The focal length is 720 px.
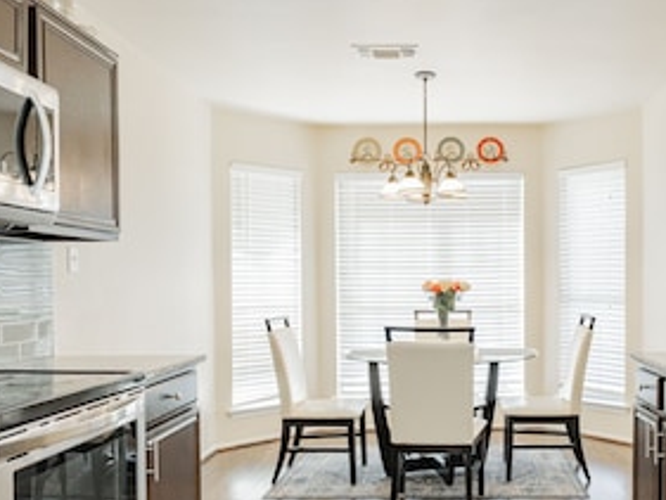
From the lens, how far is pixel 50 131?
265 cm

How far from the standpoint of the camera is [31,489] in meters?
1.97

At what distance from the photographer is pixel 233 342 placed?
574cm

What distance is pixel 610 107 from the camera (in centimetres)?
530

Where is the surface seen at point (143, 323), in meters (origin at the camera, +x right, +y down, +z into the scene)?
(-1.07, 0.44, 4.46)

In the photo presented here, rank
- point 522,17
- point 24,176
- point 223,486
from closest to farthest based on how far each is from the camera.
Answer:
point 24,176, point 522,17, point 223,486

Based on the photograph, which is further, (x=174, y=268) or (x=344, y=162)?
(x=344, y=162)

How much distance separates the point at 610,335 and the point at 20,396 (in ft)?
14.4

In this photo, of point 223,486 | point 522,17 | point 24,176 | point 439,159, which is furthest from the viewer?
point 439,159

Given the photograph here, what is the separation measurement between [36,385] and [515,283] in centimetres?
433

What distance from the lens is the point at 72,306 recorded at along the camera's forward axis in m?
3.70

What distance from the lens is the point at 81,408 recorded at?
2.24 m

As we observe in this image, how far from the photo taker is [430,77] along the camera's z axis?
4.67m

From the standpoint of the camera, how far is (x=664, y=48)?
13.1ft

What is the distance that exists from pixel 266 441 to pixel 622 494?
2.88 metres

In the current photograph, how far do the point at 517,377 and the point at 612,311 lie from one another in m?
1.02

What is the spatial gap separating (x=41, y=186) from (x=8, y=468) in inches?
40.4

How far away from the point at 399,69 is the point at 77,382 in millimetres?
2912

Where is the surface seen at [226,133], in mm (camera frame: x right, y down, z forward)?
(-763, -867, 5818)

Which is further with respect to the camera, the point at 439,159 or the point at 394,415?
the point at 439,159

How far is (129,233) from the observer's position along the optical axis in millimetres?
4381

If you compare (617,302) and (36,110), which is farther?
(617,302)

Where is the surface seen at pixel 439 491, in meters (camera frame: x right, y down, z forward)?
(0.65, 1.46, 4.24)
